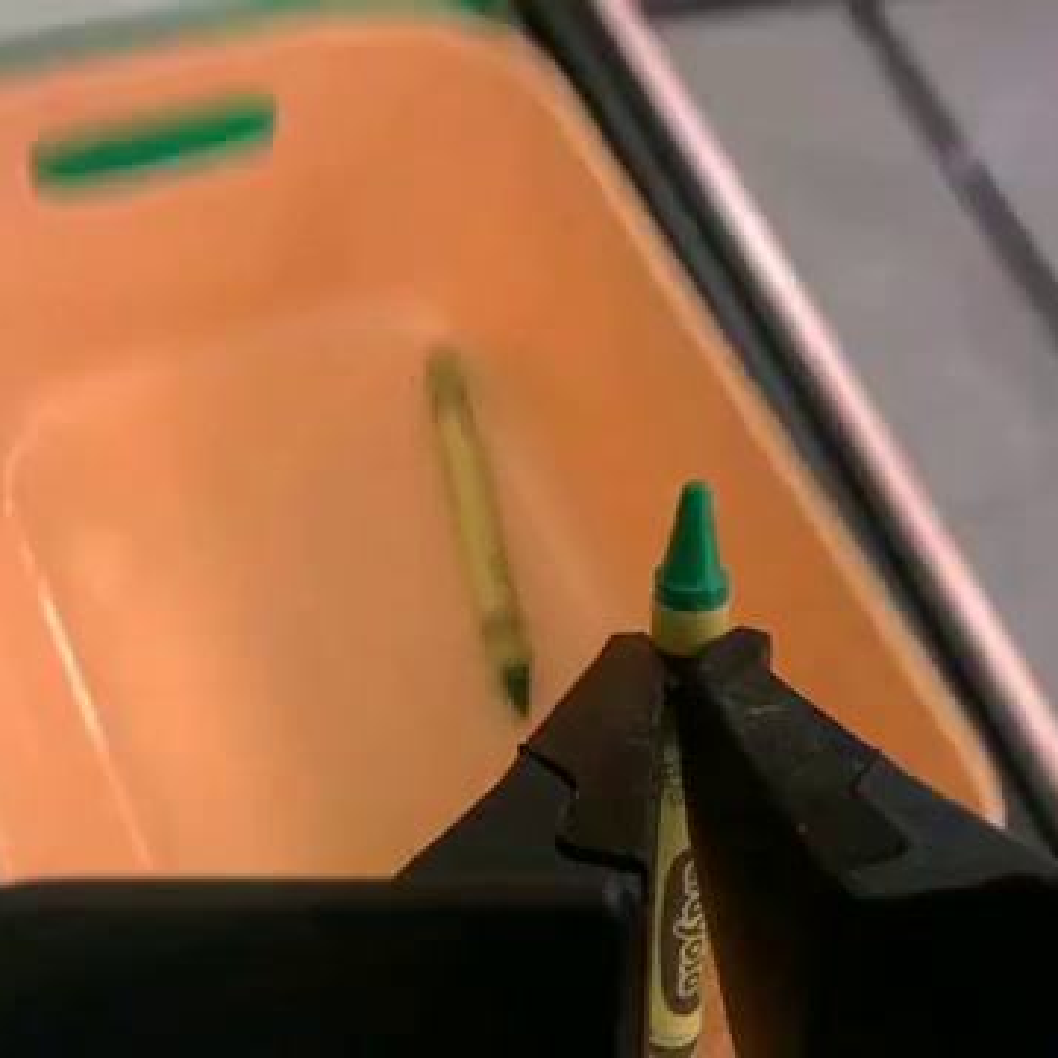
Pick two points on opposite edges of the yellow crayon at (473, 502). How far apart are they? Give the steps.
Real span ≈ 9.2 cm
Endpoints: (439, 351), (520, 712)
Span in pixels = √((520 − 439)² + (712 − 351)²) = 370 px
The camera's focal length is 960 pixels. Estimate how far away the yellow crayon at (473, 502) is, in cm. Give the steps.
Distance from the camera = focal length × real span ÷ span in pixels = 960 × 9.2 ÷ 370 = 23.9 cm
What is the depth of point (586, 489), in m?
0.231
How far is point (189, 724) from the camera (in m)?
0.202
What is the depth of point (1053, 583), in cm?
131.5
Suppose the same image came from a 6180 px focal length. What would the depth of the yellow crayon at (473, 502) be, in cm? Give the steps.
Distance from the camera = focal length × real span ÷ span in pixels = 6180 × 9.2 ÷ 370 = 153.7 cm
